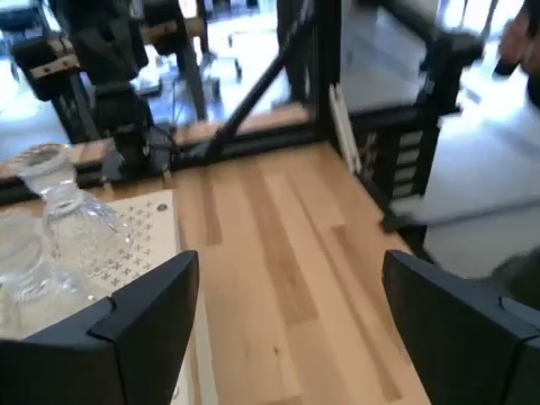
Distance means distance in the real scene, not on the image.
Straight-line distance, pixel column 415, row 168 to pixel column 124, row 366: 0.882 metres.
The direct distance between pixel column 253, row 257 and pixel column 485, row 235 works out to 1.656 metres.
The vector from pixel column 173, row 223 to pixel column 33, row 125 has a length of 3.688 metres.
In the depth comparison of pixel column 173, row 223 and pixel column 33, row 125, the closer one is pixel column 173, row 223.
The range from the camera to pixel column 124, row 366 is 0.061 metres.
